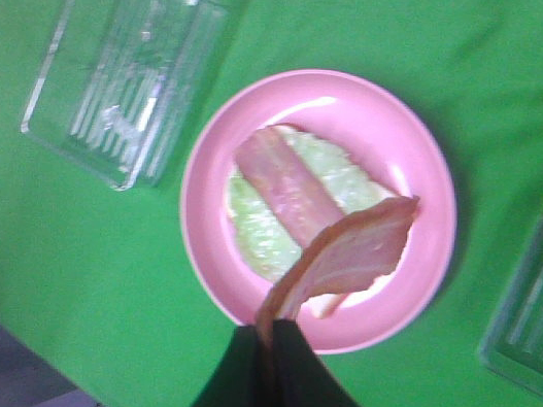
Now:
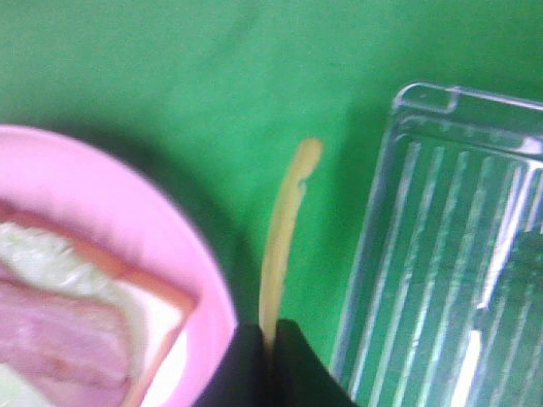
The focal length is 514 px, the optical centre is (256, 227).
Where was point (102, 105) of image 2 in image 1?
[380, 73]
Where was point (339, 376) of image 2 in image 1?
[518, 285]
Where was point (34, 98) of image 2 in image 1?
[335, 65]
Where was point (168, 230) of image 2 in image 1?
[409, 157]
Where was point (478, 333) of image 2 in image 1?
out of view
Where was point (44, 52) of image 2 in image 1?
[350, 37]
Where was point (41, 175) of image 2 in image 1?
[329, 112]
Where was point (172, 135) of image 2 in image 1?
[425, 96]
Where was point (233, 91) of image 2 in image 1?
[476, 71]
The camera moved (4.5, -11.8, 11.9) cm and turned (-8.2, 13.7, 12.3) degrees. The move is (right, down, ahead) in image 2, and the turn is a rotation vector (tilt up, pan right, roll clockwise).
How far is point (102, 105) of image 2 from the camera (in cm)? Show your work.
In image 1: (380, 73)
Lens distortion: small
Without the rotation = (380, 73) rotated by (8.2, -13.7, -12.3) degrees = (214, -18)
Shift in y = -18 - 105 = -123 px
Pixels from centre = -18 - 227 = -245 px
Depth = (focal length * move down - pixels from centre * move ahead) / shift = (514 * (-11.8) - (-245) * 11.9) / (-123) = (-6065.2 - (-2915.5)) / (-123) = -3149.7 / (-123) = 25.6 cm
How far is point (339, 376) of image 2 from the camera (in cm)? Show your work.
In image 1: (518, 285)
Lens distortion: small
Without the rotation = (518, 285) rotated by (8.2, -13.7, -12.3) degrees = (377, 170)
Shift in y = 170 - 376 = -206 px
Pixels from centre = 170 - 227 = -57 px
Depth = (focal length * move down - pixels from centre * move ahead) / shift = (514 * (-11.8) - (-57) * 11.9) / (-206) = (-6065.2 - (-678.3)) / (-206) = -5386.9 / (-206) = 26.1 cm
